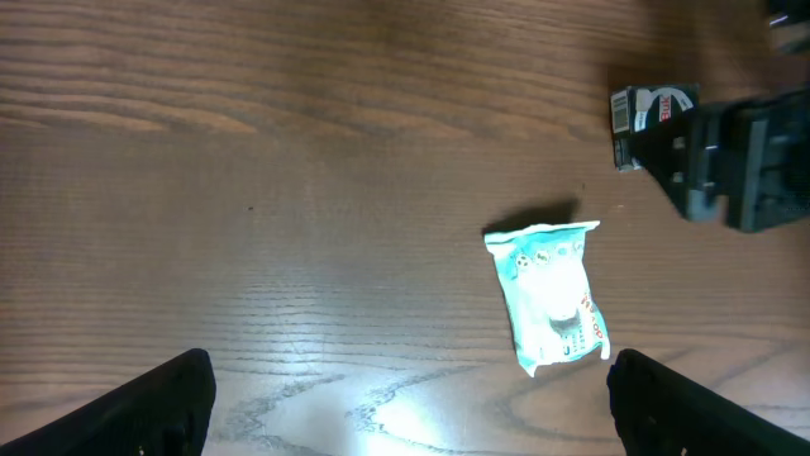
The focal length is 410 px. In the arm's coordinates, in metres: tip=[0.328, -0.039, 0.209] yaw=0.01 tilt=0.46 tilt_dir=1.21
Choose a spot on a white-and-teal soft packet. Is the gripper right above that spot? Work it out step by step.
White-and-teal soft packet: at (558, 322)
Where the gripper would land: (355, 265)
Error right in the picture: about 0.157 m
Error up in the picture: about -0.044 m
Picture right, in the arm's axes = (cos(yaw), sin(yaw)) = (cos(0.01), sin(0.01)) = (1.000, 0.010)
Picture up, in the arm's axes = (-sin(yaw), cos(yaw)) = (-0.010, 1.000)
Move = error right * picture right + error up * picture up = 0.157 * (1.000, 0.010) + (-0.044) * (-0.010, 1.000) = (0.157, -0.042) m
Goal = tip + move = (0.328, -0.039) + (0.157, -0.042) = (0.485, -0.081) m
Distance to move = sqrt(0.157^2 + (-0.042)^2) = 0.163 m
Lined up (within 0.02 m)? 0.163 >= 0.02, so no
